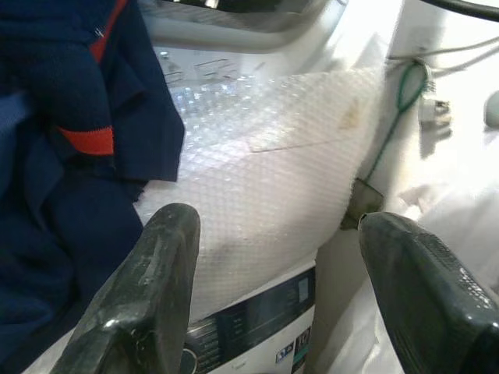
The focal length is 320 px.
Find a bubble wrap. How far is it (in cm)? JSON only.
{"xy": [274, 148], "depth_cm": 32.7}
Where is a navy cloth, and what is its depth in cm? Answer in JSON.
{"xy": [70, 224], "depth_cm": 20.5}
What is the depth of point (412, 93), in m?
0.472
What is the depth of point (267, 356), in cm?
51.4
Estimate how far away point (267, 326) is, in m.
0.497
